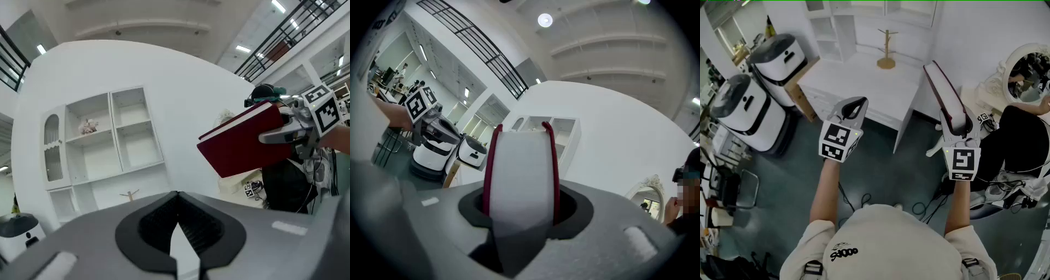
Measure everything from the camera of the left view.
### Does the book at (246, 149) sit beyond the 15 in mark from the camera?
no

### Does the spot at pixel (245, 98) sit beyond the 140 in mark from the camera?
no

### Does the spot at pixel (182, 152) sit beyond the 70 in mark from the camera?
no

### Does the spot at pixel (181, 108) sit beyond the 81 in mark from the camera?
no

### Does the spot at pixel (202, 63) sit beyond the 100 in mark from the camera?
no

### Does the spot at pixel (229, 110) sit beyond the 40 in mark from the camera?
yes

